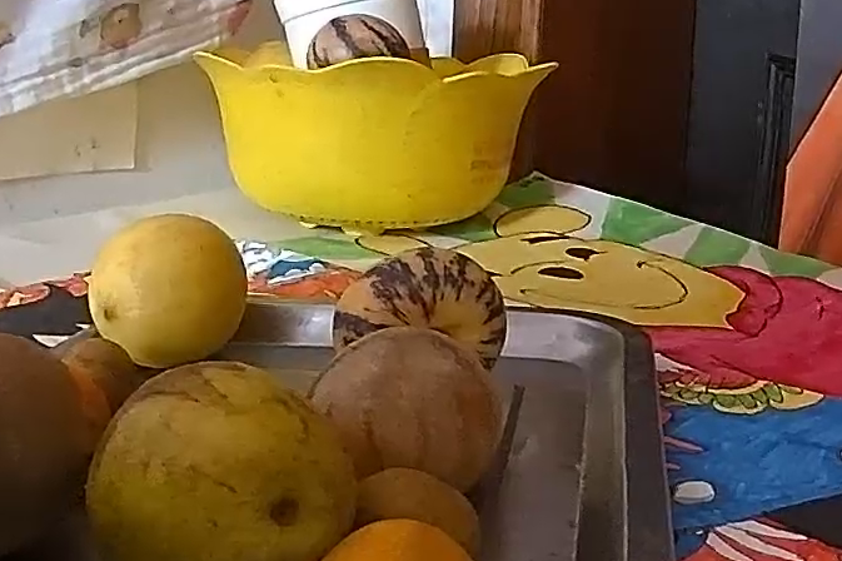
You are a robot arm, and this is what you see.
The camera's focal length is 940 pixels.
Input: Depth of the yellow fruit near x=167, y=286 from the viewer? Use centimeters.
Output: Roughly 31.1 cm from the viewpoint.
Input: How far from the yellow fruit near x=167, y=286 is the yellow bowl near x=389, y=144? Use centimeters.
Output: Straight line: 21.1 cm.
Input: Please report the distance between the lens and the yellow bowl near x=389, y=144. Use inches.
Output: It's 19.0 in away.
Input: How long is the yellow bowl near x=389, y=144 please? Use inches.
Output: My estimate is 6.6 in.
